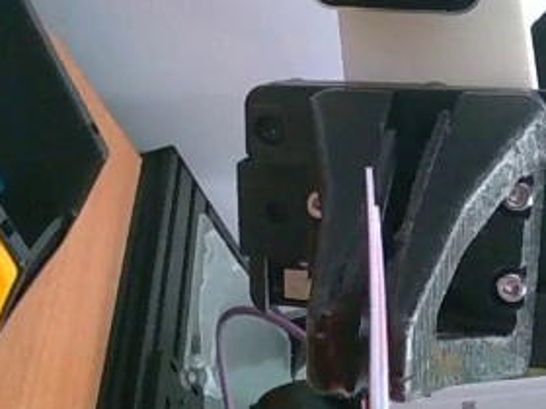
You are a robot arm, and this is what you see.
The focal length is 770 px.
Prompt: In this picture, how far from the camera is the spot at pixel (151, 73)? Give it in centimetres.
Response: 65.9

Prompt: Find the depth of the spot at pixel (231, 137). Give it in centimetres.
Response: 70.9

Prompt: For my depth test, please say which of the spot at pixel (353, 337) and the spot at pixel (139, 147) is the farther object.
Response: spot at pixel (139, 147)

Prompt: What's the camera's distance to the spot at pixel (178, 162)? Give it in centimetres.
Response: 71.8

